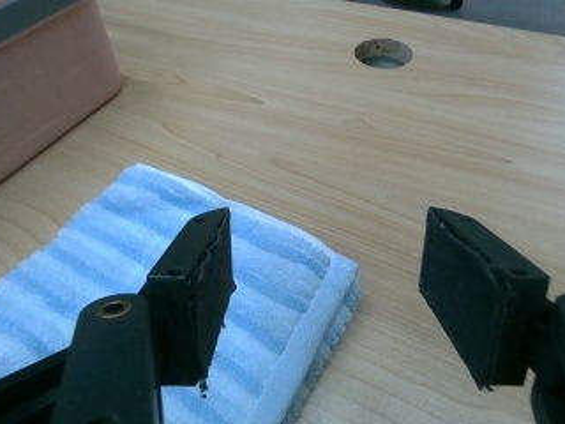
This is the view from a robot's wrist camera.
[INFO] camera range to the spot at pixel (527, 391) (inches): 6.0
[INFO] the spot at pixel (244, 248)-to-spot at pixel (306, 82) depth gap (inches): 4.5
[INFO] distance camera to the spot at pixel (352, 204) (inches): 8.7
[INFO] point-to-point distance the spot at pixel (244, 248)–the spot at pixel (527, 391) (inches): 5.3
[INFO] depth reading for the spot at pixel (150, 78) (inches): 12.4
[INFO] the spot at pixel (195, 29) depth estimate (inches): 14.4
[INFO] the spot at pixel (71, 122) depth (from camera) (inches): 10.8
